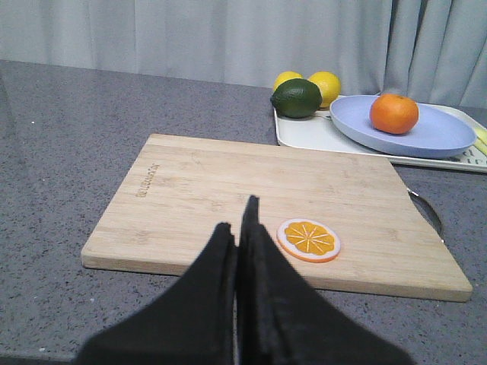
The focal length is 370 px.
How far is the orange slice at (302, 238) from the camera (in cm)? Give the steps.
Physical size ≈ 5.8 cm
Edge pixels: (278, 232), (340, 248)
Size in the image = √((340 - 278)² + (248 - 232)²) = 64 px
Depth = focal length × physical size / size in the image = 370 × 5.8 / 64 = 33.5 cm
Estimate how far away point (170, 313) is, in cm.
6.8
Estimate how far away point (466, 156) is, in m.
0.586
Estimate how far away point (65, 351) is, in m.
0.251
